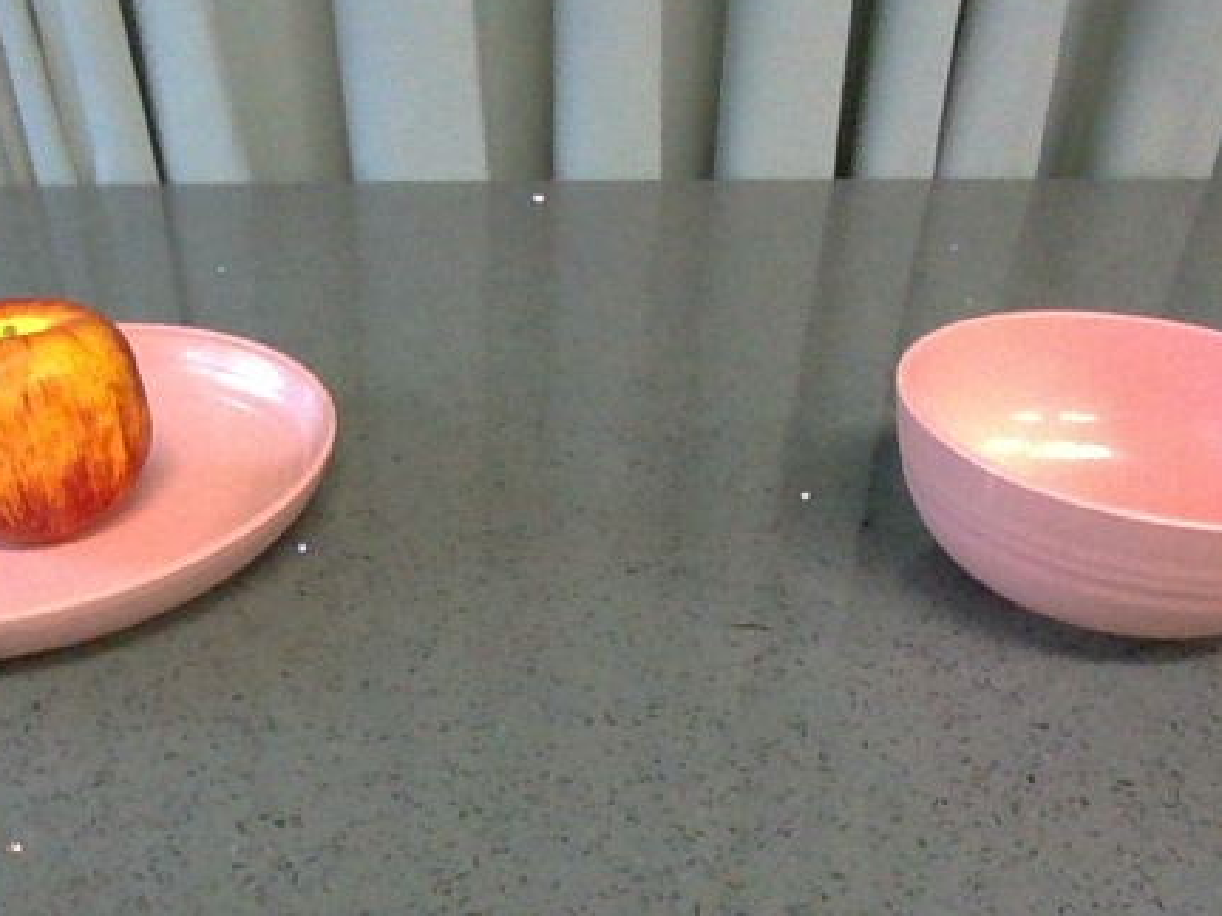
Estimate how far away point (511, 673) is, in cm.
30.1
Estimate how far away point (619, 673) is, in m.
0.30
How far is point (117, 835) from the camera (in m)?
0.25
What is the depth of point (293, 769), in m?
0.27
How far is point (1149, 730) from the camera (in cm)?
28.2
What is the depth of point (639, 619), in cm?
32.1
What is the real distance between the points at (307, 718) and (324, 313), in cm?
29.2
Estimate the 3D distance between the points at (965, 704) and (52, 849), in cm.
22.8
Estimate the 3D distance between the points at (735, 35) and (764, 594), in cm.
48.4
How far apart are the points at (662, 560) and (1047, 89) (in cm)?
56.0
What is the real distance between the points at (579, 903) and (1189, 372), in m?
0.27
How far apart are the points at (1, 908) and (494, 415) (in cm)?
26.2
